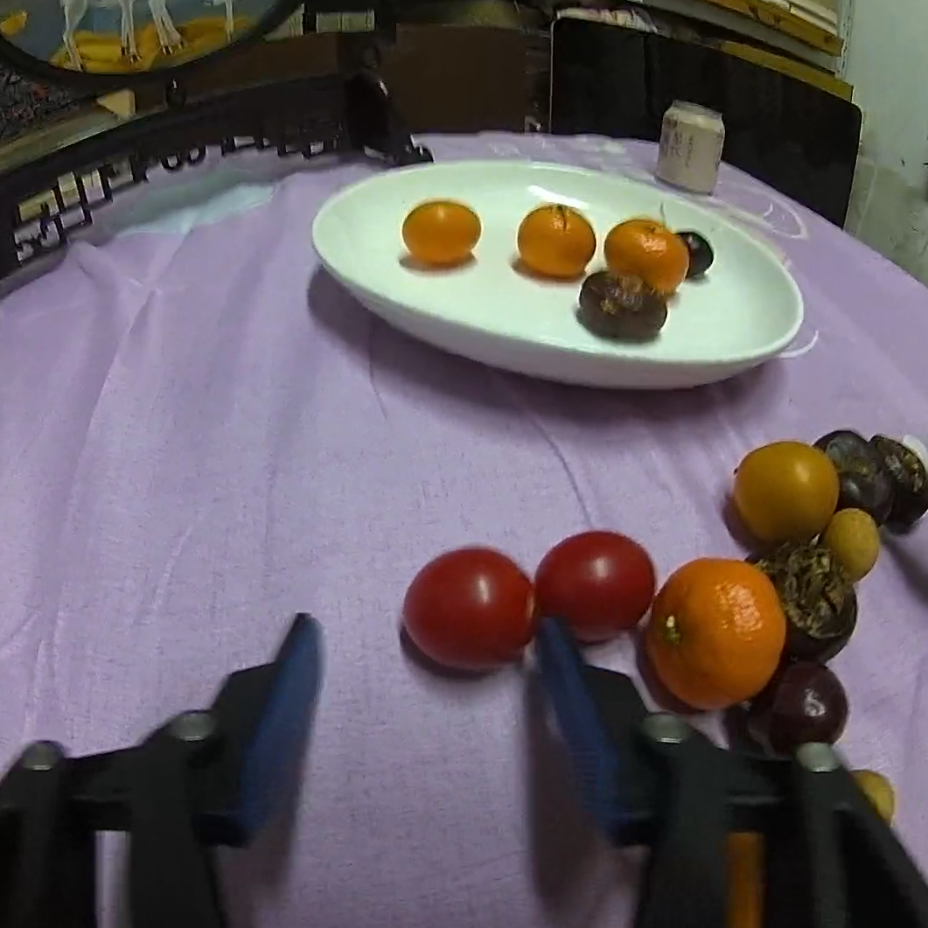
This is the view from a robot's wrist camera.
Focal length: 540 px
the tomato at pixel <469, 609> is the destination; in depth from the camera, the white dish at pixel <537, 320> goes closer
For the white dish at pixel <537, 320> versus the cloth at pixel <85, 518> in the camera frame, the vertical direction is up.
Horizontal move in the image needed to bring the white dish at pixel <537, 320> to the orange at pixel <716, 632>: right.
